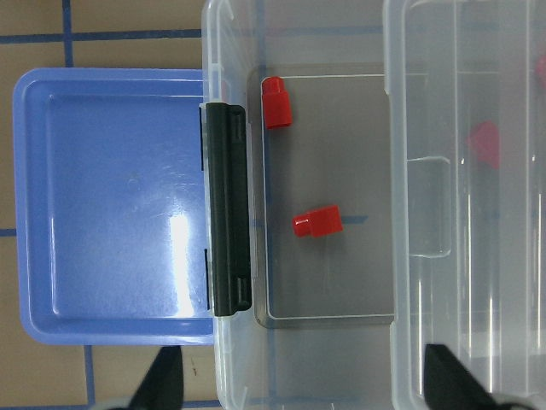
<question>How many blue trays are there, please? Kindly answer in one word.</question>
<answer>One</answer>
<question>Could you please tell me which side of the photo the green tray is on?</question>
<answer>The tray is blue, on the left.</answer>
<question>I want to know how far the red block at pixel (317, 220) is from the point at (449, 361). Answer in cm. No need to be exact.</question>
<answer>about 34 centimeters</answer>
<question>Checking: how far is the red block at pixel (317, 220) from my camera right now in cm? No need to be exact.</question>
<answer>about 47 centimeters</answer>
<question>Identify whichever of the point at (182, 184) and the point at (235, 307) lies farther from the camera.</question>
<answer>the point at (182, 184)</answer>
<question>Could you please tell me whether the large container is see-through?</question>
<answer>Yes, it is.</answer>
